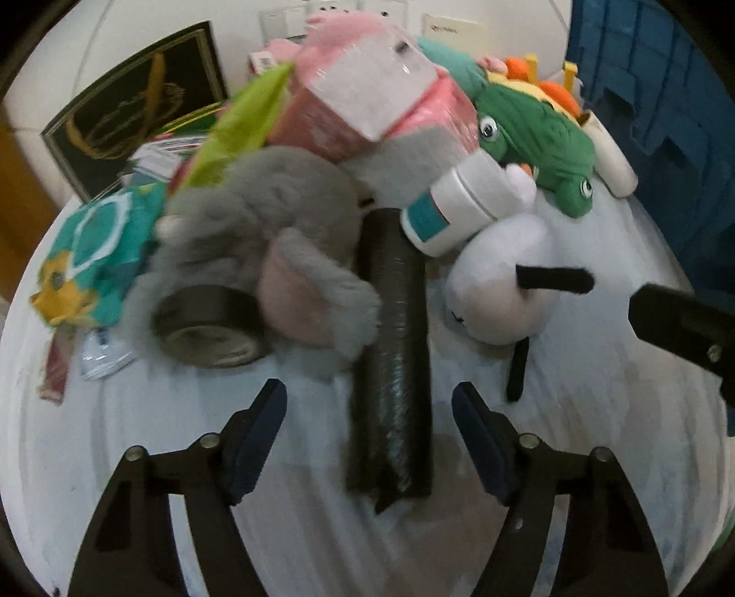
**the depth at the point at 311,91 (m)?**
0.098 m

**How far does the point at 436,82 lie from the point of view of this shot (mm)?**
151 mm

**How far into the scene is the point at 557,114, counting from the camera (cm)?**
14.5 cm

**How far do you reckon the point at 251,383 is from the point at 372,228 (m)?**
0.108 m

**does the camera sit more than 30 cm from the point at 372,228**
no

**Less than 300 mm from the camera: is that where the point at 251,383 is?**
yes

